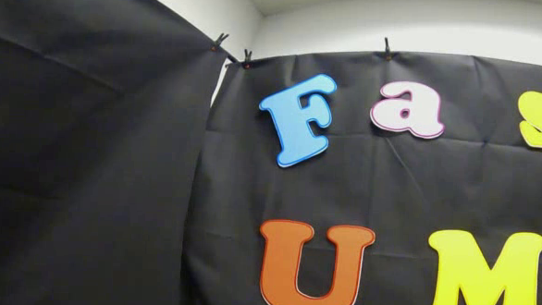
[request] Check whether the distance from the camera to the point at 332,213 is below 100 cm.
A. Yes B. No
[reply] A
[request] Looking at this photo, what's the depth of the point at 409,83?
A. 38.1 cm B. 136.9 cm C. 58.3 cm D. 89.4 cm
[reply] D
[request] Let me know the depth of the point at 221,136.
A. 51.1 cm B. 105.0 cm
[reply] B
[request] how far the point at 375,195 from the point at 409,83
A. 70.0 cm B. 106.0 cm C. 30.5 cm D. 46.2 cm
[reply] D
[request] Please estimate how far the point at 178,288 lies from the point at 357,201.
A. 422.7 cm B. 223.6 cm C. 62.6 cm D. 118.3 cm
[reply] C
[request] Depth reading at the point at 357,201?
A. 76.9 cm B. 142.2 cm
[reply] A
